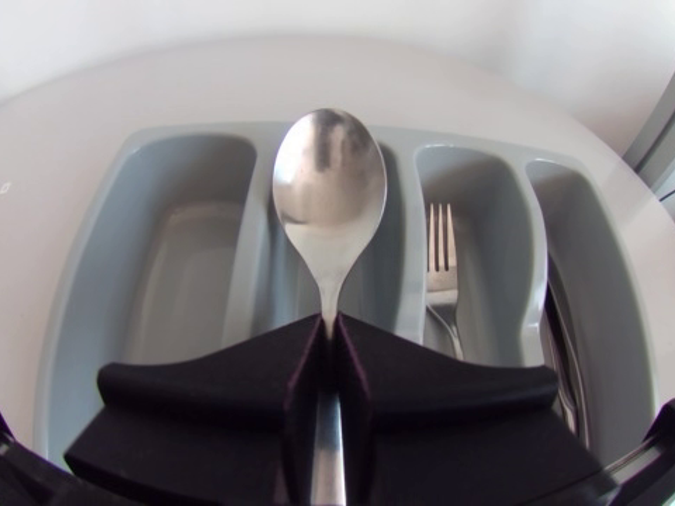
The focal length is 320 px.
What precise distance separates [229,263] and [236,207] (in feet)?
0.11

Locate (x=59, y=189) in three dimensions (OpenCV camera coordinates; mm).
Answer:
(-245, -53, 198)

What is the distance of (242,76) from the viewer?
0.29m

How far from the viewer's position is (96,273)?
11.6cm

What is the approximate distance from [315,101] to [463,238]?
0.586ft

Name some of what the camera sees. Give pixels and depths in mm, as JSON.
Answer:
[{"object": "organizer", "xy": [179, 283], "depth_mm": 163}, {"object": "fork", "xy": [440, 260], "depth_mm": 170}]

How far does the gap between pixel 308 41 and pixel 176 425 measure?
1.405ft

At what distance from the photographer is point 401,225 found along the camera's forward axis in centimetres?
13.4

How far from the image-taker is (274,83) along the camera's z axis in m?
0.28

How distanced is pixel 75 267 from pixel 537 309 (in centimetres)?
21.2

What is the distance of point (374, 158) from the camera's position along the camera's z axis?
4.19 inches

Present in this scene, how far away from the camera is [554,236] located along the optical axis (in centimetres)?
18.1

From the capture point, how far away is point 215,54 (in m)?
0.32

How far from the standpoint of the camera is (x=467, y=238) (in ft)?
0.59

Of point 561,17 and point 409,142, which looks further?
point 561,17

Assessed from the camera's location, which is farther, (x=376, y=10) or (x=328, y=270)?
(x=376, y=10)

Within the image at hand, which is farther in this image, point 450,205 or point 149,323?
point 450,205

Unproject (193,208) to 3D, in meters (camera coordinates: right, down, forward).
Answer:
(-0.088, -0.026, 0.181)
